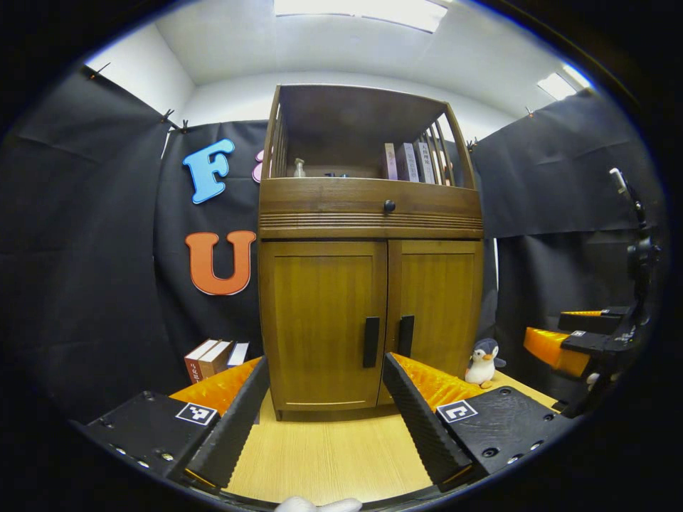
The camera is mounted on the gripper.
Compute the depth of the matching handle located at 405,336 in camera coordinates. In centimetres, please.
=> Looks like 49.3 centimetres.
Which object, the surface at 275,319 or the toy penguin located at 483,362, has more distance to the camera?
=> The toy penguin located at 483,362 lies farther out.
How far does the camera sit from the dark vertical handle located at 371,342? In centimetres, please.
=> About 46.6 centimetres from the camera.
Estimate the true distance between the matching handle located at 405,336 and the toy penguin located at 483,362. In centimetres, please.
=> I get 40.8 centimetres.
whats closer to the camera the brown wooden shoe cabinet located at 368,213 or the surface at 223,207
=> the brown wooden shoe cabinet located at 368,213
Which lies at a shorter distance from the camera: the surface at 166,353 or the surface at 425,203?
=> I'd say the surface at 425,203.
quick q: the surface at 351,363 farther from cam than the surface at 501,285?
=> no
